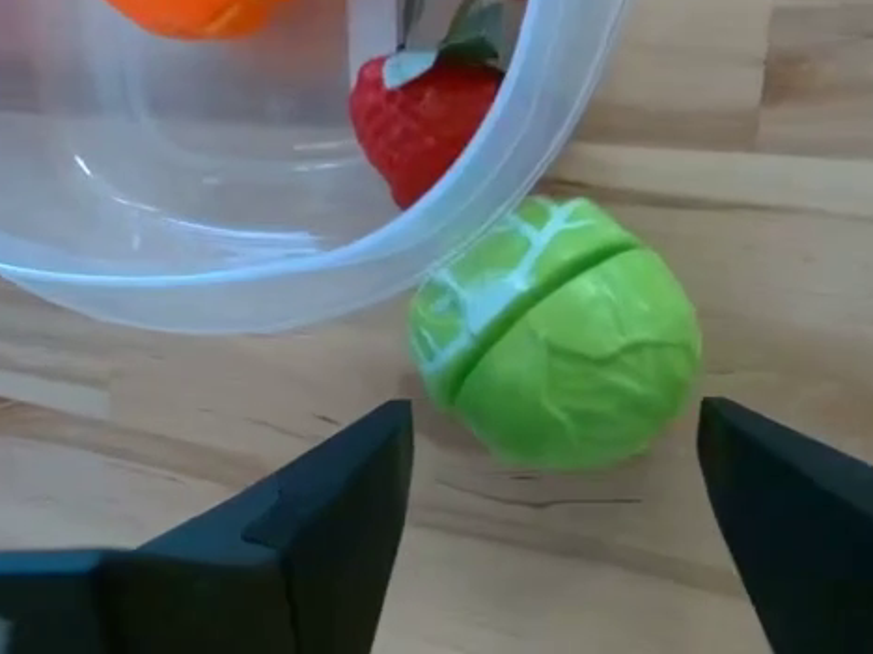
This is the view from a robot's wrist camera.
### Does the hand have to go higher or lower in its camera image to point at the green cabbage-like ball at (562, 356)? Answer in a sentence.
Going by the hand-eye camera, the hand must shift toward the green cabbage-like ball at (562, 356) up.

